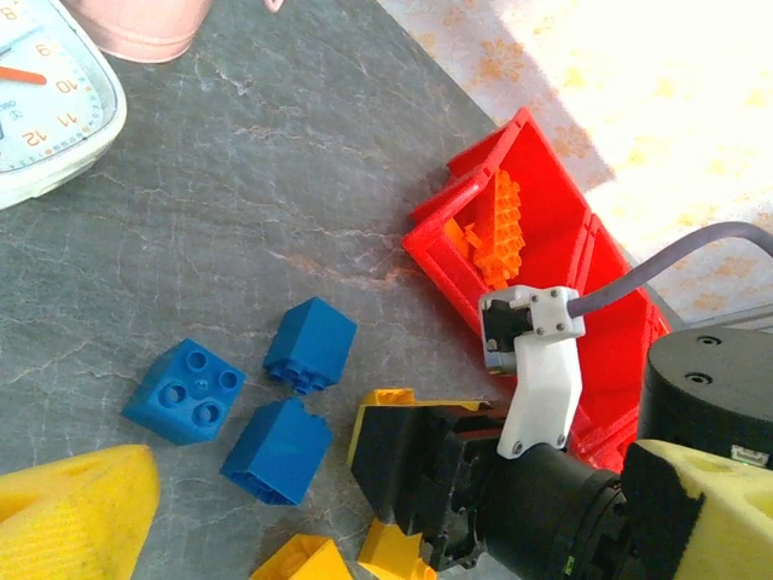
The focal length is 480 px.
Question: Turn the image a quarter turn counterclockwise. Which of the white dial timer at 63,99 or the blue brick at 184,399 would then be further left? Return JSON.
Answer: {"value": "the white dial timer"}

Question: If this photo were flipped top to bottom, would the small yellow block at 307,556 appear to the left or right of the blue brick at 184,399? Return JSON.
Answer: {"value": "right"}

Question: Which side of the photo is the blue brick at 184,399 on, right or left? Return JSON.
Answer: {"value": "left"}

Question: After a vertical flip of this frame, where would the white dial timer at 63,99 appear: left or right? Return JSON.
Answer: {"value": "left"}

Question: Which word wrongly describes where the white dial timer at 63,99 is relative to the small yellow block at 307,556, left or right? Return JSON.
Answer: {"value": "right"}

